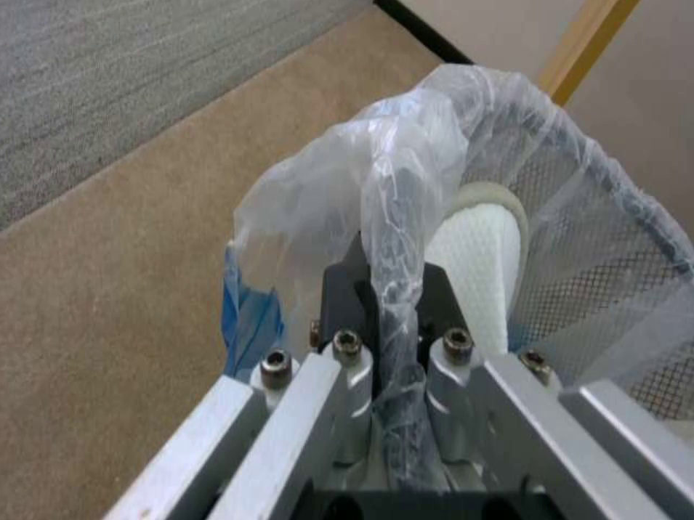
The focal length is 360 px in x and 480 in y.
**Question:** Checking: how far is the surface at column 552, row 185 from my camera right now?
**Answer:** about 18.9cm

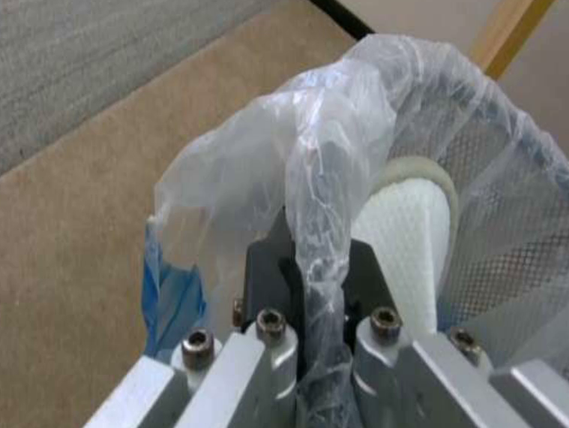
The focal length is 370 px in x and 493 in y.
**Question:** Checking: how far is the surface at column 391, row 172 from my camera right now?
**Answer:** about 17.5cm

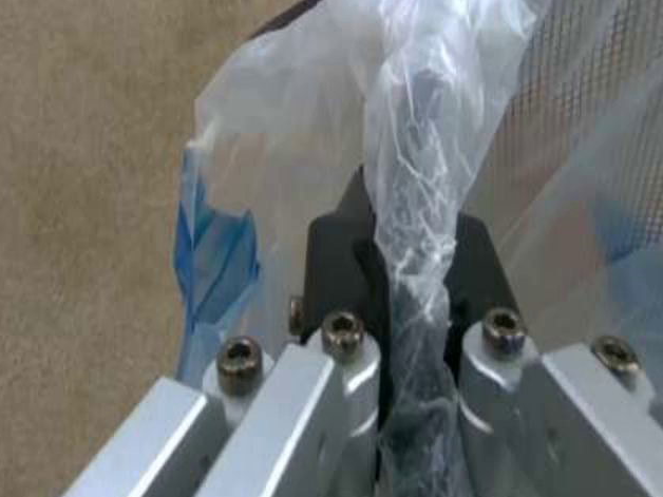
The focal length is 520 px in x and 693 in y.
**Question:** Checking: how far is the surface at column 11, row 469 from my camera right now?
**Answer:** about 36.1cm

